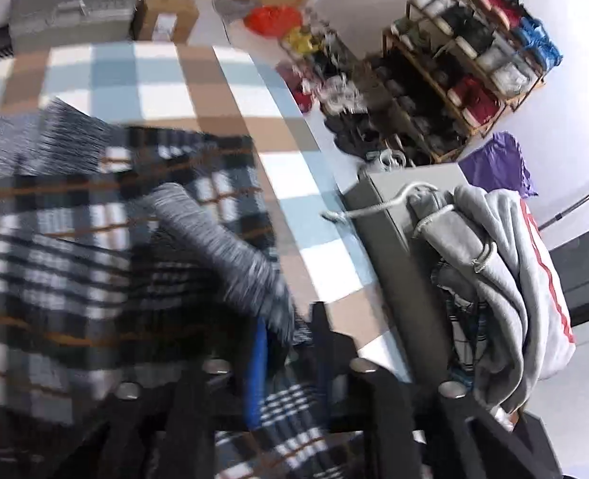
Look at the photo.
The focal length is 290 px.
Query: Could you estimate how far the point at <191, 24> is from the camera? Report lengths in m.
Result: ~0.868m
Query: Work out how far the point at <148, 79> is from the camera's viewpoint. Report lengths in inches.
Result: ~11.8in
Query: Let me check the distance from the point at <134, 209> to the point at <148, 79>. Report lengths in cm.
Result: ~20.6cm
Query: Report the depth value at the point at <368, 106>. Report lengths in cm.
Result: ~136.8cm
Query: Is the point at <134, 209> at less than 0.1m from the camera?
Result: Nope
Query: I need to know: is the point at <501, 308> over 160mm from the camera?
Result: Yep
